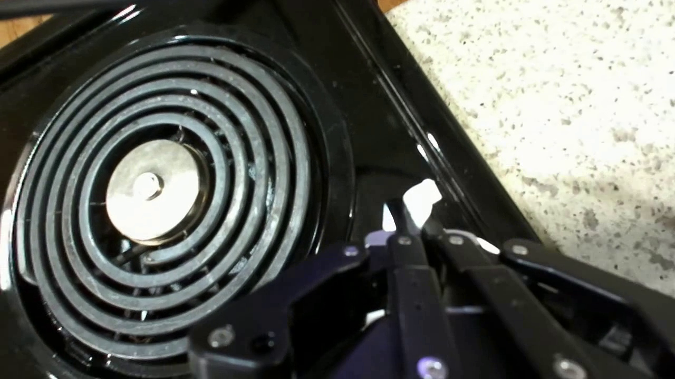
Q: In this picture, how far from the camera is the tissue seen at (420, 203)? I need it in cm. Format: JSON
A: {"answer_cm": 16.0}
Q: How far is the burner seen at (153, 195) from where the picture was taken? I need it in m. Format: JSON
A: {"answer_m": 0.227}
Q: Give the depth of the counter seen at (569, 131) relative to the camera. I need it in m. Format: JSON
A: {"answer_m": 0.244}
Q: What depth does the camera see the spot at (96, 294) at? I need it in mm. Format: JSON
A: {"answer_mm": 223}
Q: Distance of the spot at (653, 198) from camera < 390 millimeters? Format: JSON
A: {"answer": true}
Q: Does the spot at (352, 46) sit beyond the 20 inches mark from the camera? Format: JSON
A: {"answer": false}
